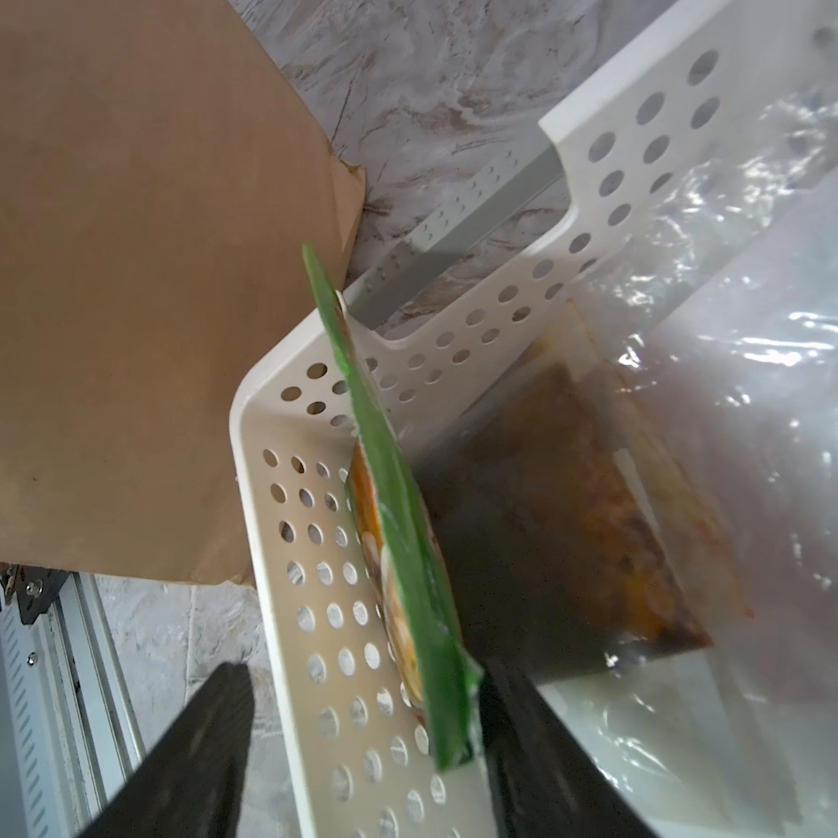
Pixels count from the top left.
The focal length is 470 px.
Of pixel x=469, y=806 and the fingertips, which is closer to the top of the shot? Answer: The fingertips.
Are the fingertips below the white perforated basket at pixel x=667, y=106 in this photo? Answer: Yes.
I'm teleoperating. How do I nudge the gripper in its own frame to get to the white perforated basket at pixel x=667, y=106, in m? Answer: 0.086 metres right, 0.102 metres up, 0.098 metres forward.
